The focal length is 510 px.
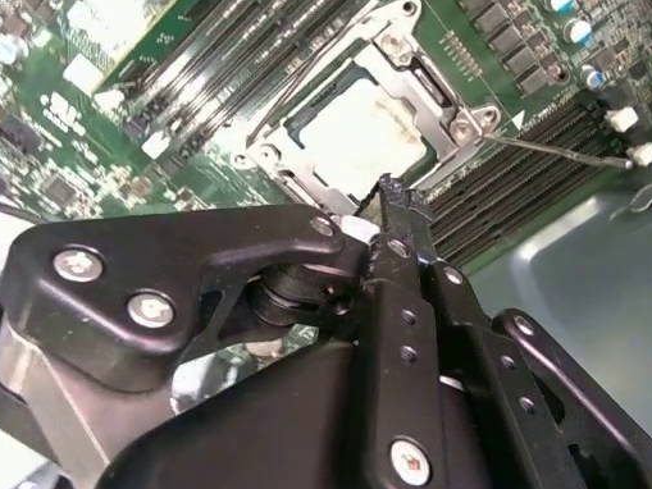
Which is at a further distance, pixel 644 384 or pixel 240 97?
pixel 240 97

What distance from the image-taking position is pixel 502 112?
210 mm

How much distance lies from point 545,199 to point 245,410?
20.1 cm

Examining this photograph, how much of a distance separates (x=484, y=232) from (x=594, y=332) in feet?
0.236

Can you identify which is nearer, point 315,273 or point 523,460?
point 523,460

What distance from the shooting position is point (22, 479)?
0.722 ft

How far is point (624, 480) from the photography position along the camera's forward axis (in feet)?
0.281

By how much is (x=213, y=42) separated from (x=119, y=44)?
3.8 cm

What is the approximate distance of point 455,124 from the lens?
20.8 centimetres

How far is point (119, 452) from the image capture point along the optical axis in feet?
0.206

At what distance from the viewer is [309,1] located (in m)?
0.191

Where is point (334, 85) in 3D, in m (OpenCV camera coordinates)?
(0.004, -0.064, 0.204)

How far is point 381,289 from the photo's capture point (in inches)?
3.81

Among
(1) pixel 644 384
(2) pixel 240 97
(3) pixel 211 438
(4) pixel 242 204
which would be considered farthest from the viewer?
(4) pixel 242 204

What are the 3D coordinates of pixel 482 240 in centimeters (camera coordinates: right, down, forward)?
(7.5, -0.2, 24.1)

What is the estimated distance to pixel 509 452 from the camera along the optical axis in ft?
0.238

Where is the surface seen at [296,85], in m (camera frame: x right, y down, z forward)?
(-0.012, -0.065, 0.207)

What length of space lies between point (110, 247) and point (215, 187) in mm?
161

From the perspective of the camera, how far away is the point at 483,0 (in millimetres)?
183

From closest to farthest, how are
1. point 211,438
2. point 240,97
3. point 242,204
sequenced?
point 211,438, point 240,97, point 242,204

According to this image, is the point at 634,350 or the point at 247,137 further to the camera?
the point at 247,137

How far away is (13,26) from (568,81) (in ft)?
0.723

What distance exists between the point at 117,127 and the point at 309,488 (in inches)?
7.87
